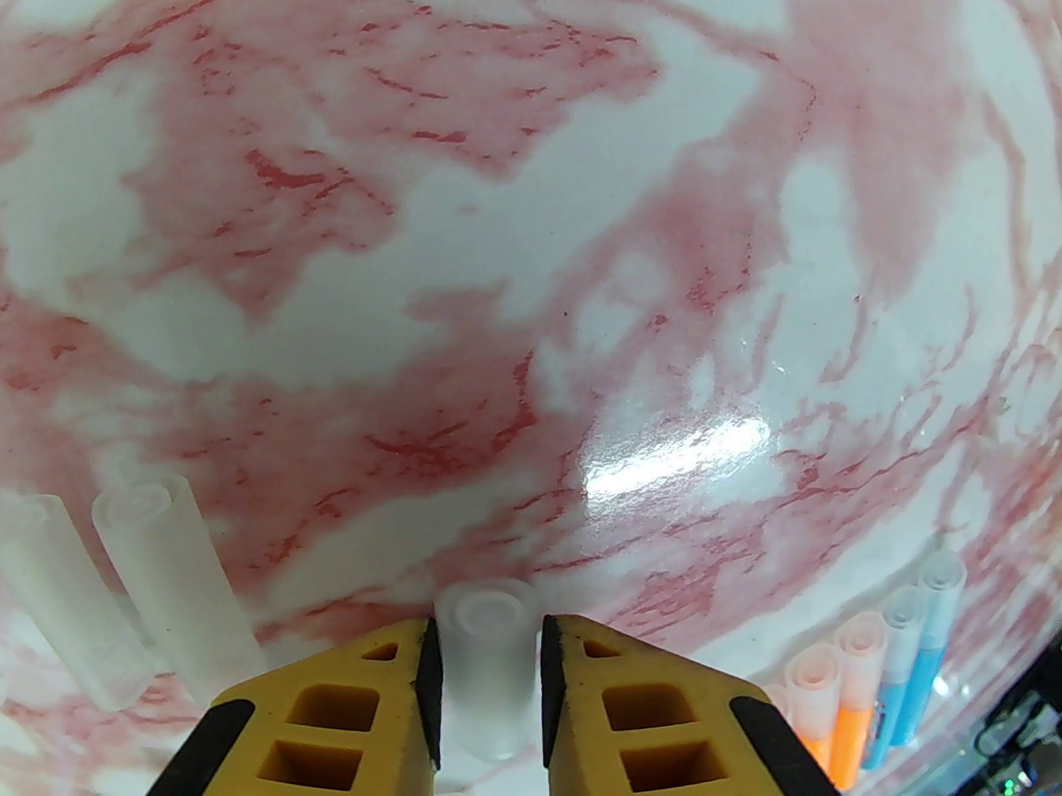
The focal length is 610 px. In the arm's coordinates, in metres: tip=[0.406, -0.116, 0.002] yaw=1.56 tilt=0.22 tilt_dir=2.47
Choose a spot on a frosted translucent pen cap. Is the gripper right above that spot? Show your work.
Frosted translucent pen cap: at (485, 660)
Spot straight below the gripper: (456, 621)
Error right in the picture: about 0.003 m
Error up in the picture: about -0.003 m
Picture right, in the arm's axes = (cos(yaw), sin(yaw)) = (cos(1.56), sin(1.56)) = (0.011, 1.000)
Picture up, in the arm's axes = (-sin(yaw), cos(yaw)) = (-1.000, 0.011)
Move = error right * picture right + error up * picture up = 0.003 * (0.011, 1.000) + (-0.003) * (-1.000, 0.011) = (0.003, 0.003) m
New position = tip + move = (0.406, -0.116) + (0.003, 0.003) = (0.409, -0.113) m
Distance to move = sqrt(0.003^2 + 0.003^2) = 0.004 m
Lined up (within 0.02 m)? 0.004 < 0.02, so yes
